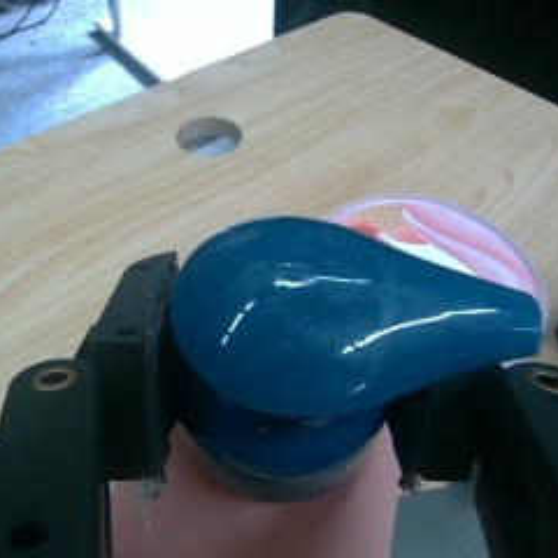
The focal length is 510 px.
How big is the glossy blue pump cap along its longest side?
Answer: The longest visible dimension of the glossy blue pump cap is 5.5 cm.
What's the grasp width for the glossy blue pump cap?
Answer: The real width of the glossy blue pump cap is roughly 2.8 cm.
